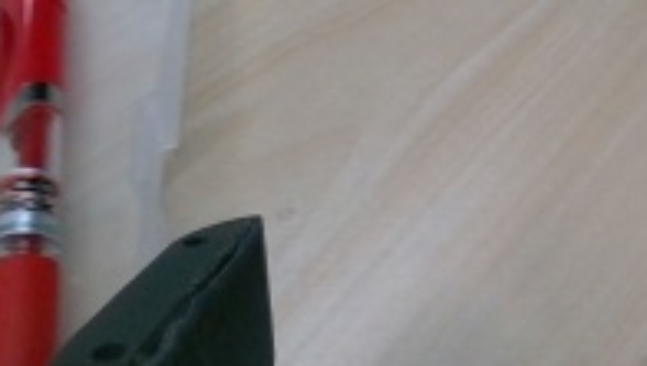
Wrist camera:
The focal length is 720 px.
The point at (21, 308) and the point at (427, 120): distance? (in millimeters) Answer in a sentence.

The distance of the point at (21, 308) from the point at (427, 120) is about 96 millimeters.

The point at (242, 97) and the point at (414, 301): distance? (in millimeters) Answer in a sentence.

The distance of the point at (242, 97) from the point at (414, 301) is about 67 millimeters.

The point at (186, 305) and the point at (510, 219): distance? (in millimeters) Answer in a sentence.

The distance of the point at (186, 305) from the point at (510, 219) is about 100 millimeters.

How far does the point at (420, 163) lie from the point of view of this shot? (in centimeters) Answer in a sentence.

Relative to the camera, the point at (420, 163) sits at a depth of 17.0 centimeters.

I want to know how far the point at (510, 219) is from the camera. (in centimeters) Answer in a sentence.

The point at (510, 219) sits 16.0 centimeters from the camera.

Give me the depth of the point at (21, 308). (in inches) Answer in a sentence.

The point at (21, 308) is at a depth of 5.6 inches.

